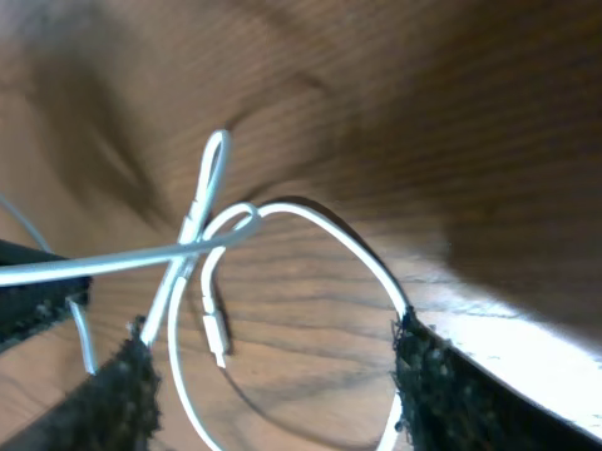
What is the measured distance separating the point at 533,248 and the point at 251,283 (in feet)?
0.330

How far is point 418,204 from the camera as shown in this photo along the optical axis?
121mm

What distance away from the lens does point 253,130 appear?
0.151 m

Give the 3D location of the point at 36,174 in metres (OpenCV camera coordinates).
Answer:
(-0.190, -0.037, 0.275)

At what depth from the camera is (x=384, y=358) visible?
5.41 inches

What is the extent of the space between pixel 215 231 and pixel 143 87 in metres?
0.078

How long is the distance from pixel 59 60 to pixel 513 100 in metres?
0.240

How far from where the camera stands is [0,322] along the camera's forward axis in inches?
5.45

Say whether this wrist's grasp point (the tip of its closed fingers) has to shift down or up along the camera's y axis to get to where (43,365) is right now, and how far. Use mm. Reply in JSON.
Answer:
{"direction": "down", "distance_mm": 91}

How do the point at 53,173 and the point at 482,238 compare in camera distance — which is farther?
the point at 53,173

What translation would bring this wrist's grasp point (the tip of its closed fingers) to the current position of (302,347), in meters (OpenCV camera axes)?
(0.010, 0.013, 0.063)

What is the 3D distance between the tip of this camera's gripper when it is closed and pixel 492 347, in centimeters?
6.6

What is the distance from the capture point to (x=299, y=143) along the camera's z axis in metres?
0.141

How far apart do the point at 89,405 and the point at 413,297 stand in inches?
3.68

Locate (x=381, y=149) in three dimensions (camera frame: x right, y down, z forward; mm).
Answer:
(24, -23, 124)

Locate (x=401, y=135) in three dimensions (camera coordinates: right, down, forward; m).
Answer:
(0.029, -0.026, 0.120)

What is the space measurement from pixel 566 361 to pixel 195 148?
14.5 centimetres

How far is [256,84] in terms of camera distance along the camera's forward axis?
0.480 feet

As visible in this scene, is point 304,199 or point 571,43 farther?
point 304,199

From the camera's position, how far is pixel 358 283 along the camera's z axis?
5.43 inches

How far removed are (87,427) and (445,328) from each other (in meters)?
0.098

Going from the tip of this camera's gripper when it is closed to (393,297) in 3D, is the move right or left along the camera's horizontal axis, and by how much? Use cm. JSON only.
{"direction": "right", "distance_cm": 3.8}

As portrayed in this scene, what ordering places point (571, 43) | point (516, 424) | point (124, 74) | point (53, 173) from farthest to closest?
point (53, 173) > point (124, 74) > point (571, 43) > point (516, 424)

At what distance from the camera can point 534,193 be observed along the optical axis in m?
0.104

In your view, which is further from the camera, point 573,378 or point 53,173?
point 53,173

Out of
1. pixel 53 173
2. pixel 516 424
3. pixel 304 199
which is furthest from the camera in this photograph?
pixel 53 173

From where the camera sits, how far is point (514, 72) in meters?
0.102
